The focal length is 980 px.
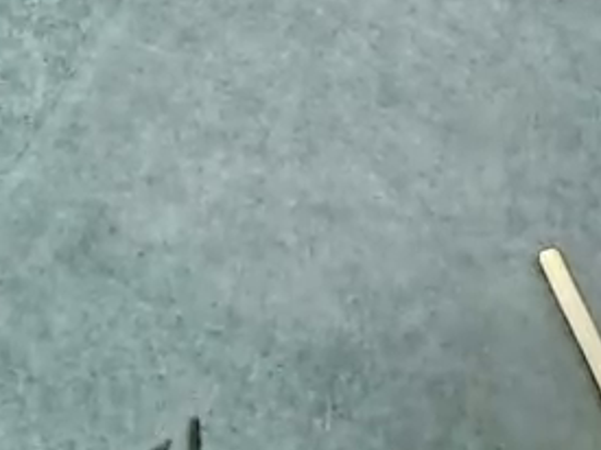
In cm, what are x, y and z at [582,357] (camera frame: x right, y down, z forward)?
(7.6, 3.6, 26.5)

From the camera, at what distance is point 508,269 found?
269 millimetres

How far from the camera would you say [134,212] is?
263mm

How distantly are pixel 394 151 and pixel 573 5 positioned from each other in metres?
0.07

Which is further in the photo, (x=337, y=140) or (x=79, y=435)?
(x=337, y=140)

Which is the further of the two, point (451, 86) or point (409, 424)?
point (451, 86)

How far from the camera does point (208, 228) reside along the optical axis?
264 mm

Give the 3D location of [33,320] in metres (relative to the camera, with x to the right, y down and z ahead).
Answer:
(-0.069, 0.025, 0.253)

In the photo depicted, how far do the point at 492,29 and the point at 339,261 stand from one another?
0.268 ft

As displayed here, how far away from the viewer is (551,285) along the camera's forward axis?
10.53 inches

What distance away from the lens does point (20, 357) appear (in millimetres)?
250

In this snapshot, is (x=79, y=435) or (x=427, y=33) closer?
(x=79, y=435)

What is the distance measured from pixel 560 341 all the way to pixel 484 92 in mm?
73

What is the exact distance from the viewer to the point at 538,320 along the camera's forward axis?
0.27m

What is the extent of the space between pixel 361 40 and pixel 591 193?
7.7 centimetres

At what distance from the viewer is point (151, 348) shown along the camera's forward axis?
0.25 meters

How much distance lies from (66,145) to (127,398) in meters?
0.07

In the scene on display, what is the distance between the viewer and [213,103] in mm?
273

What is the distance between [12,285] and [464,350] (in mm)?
120

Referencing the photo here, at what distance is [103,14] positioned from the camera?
0.28 metres

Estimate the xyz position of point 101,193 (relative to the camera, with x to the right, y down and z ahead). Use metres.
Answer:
(-0.053, -0.008, 0.263)
